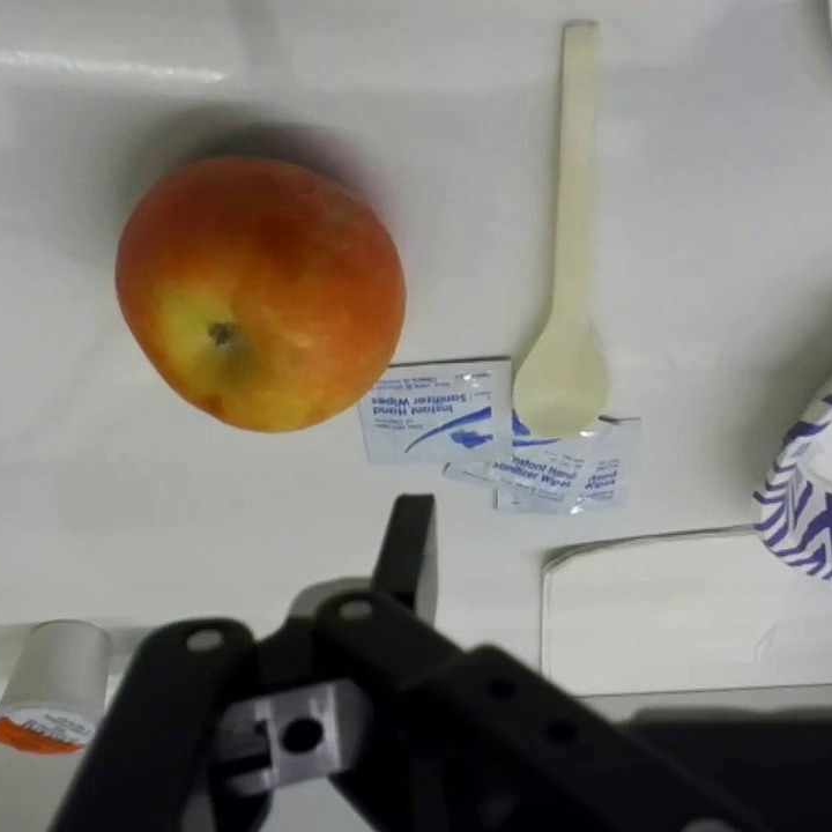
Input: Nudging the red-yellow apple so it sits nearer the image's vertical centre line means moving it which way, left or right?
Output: right
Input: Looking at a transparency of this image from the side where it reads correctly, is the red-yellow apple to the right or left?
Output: left
